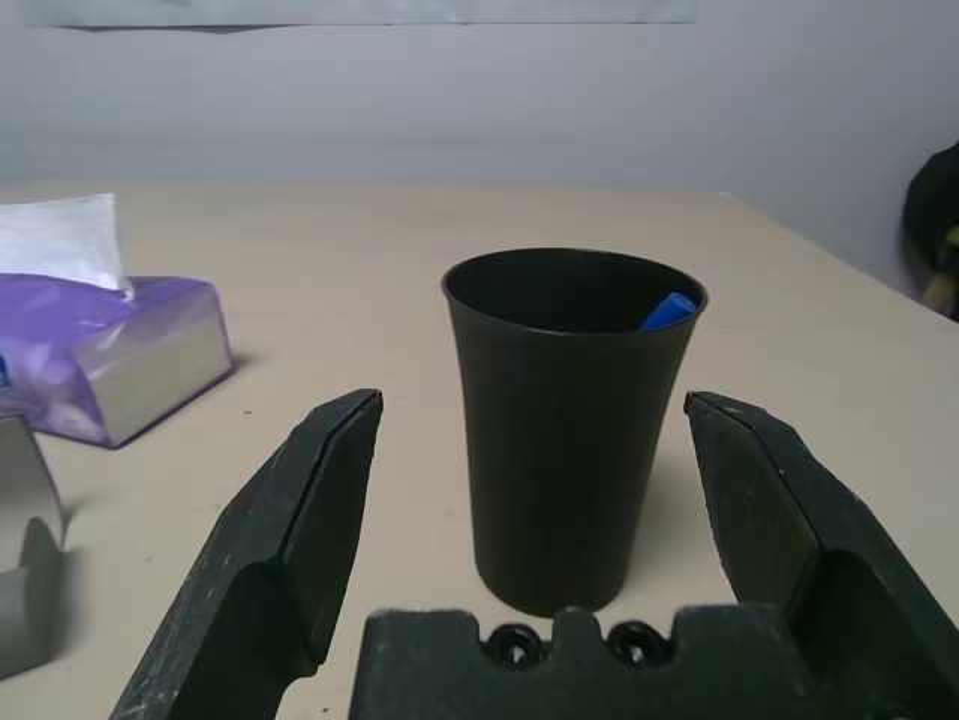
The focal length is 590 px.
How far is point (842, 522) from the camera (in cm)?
8.1
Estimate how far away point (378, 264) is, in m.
0.61
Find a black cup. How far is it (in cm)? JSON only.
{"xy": [570, 419], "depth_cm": 17.1}
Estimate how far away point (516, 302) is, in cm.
22.6
